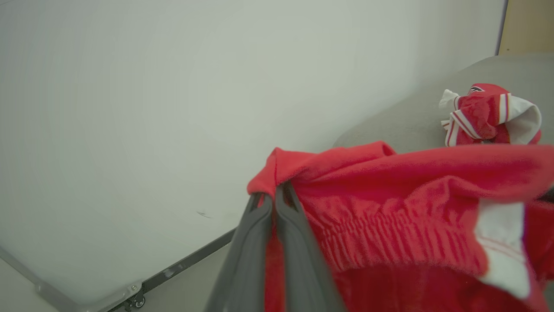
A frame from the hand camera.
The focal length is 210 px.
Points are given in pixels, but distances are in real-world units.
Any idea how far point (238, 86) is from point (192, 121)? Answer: 0.189 metres
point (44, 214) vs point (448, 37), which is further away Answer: point (448, 37)
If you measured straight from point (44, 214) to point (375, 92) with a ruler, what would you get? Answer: 1.307 metres
